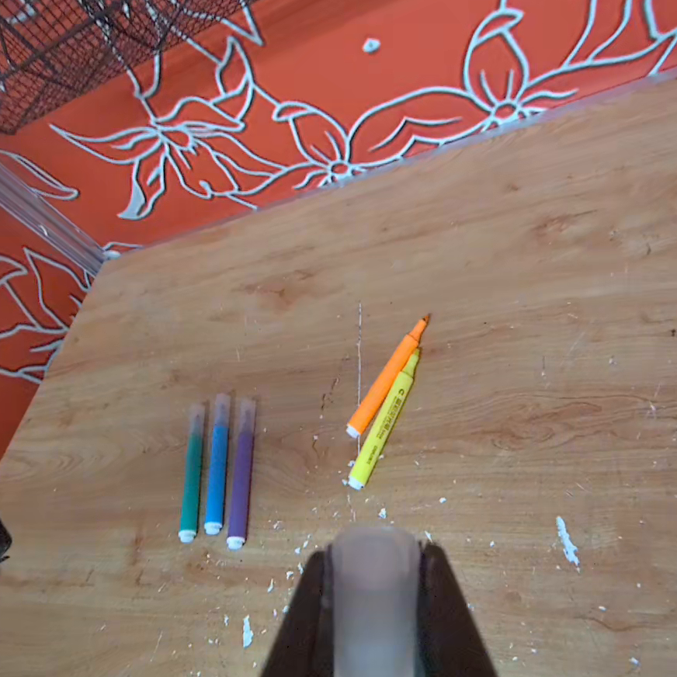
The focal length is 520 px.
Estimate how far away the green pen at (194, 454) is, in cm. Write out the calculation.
Real span ≈ 13.3 cm
Edge pixels: (187, 543), (199, 405)
Span in pixels = sqrt((199 - 187)^2 + (543 - 405)^2) = 139 px
Depth = focal length * real span / span in pixels = 520 * 13.3 / 139 = 49.8 cm
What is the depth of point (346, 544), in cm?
8.9
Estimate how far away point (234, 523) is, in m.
0.456
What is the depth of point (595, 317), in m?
0.421
